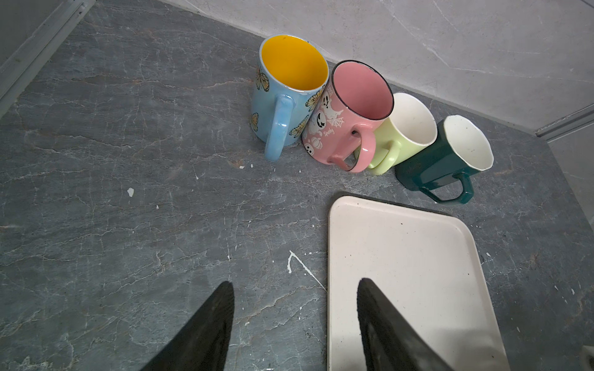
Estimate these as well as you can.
How far does the camera sit from the surface at (x=119, y=244)? Use a full sentence.
The surface at (x=119, y=244) is at a depth of 22.0 centimeters.
Compute the depth of the surface at (x=120, y=250) in camera coordinates. Use a full sentence.
The surface at (x=120, y=250) lies at roughly 21.8 centimeters from the camera.
The surface at (x=282, y=256) or the surface at (x=515, y=242), farther from camera? Use a full sentence.
Comparing the surface at (x=515, y=242) and the surface at (x=282, y=256), the more distant object is the surface at (x=515, y=242).
For this image, determine the depth of the surface at (x=214, y=133). Use a full sentence.
The camera is separated from the surface at (x=214, y=133) by 30.2 centimeters.
Can you tell if the surface at (x=358, y=169) is more than 30 centimeters away from the camera? Reply YES or NO.
NO
From where this photo was taken, how far away is the surface at (x=530, y=305)? Use a full sentence.
The surface at (x=530, y=305) lies at roughly 35.4 centimeters from the camera.
